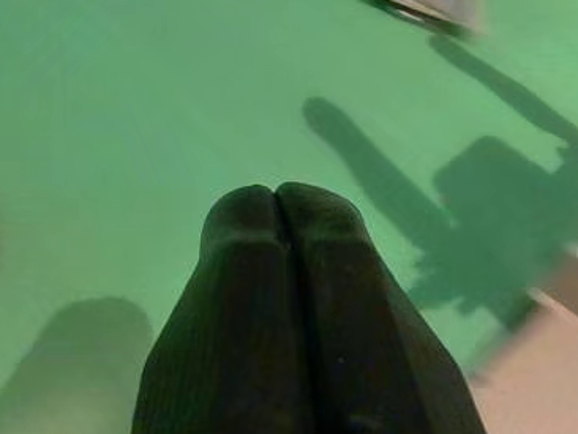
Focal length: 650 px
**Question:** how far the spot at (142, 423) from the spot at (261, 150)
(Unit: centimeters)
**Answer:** roughly 14.0 centimeters

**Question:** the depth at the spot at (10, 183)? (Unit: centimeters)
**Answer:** roughly 17.0 centimeters

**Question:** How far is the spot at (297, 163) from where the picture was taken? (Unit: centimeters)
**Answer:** roughly 20.3 centimeters

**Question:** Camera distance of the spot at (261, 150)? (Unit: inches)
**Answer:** roughly 7.9 inches

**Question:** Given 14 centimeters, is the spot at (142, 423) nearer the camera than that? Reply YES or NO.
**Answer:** YES

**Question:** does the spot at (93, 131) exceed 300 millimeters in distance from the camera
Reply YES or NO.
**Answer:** NO

